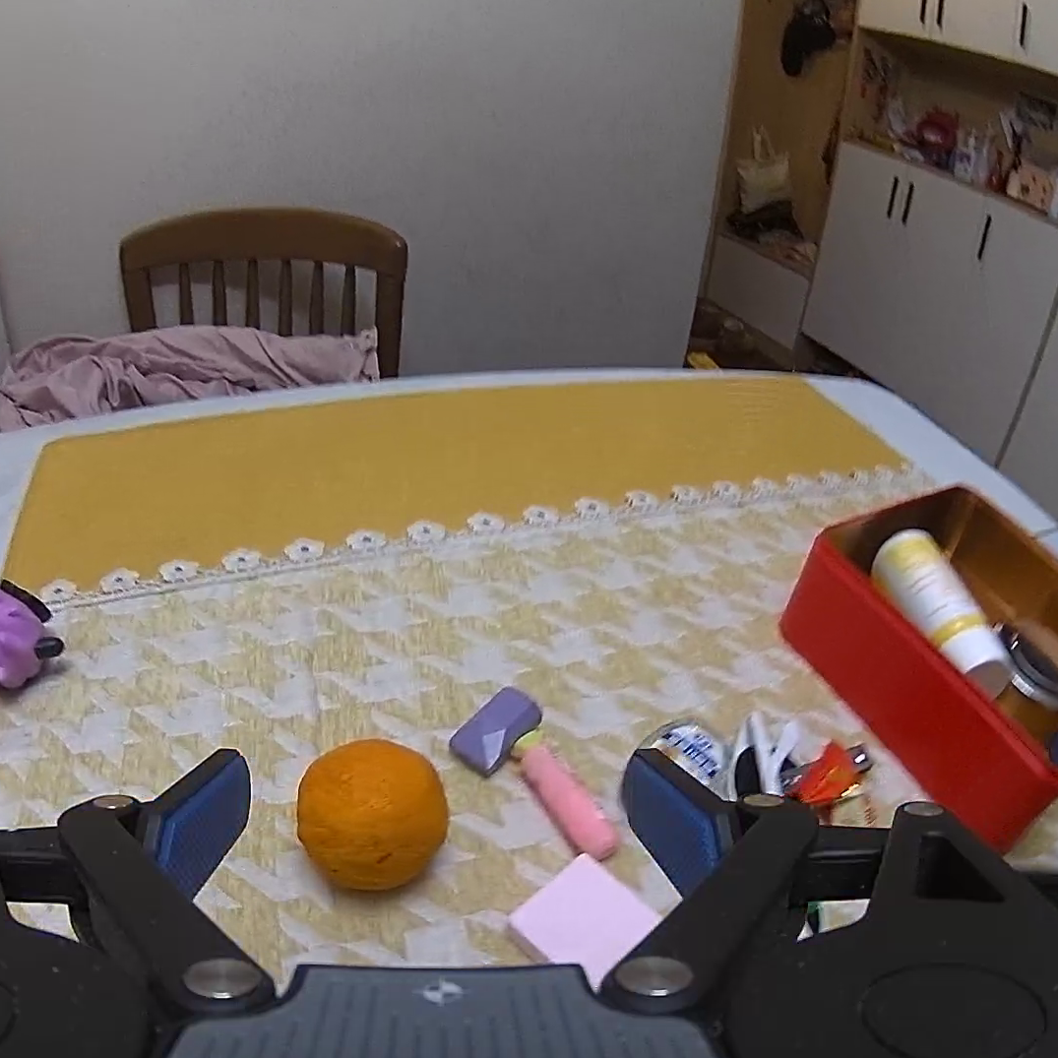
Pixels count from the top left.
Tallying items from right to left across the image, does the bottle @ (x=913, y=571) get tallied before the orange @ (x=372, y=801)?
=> yes
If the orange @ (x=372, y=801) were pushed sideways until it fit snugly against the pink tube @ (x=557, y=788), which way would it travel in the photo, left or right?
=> right
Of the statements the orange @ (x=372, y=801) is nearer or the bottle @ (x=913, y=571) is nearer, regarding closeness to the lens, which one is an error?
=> the bottle is nearer
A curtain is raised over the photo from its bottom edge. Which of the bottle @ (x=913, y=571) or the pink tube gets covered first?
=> the pink tube
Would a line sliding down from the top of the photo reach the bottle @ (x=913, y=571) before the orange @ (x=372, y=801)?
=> yes
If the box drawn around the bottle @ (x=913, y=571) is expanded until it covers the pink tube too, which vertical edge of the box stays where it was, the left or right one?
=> right
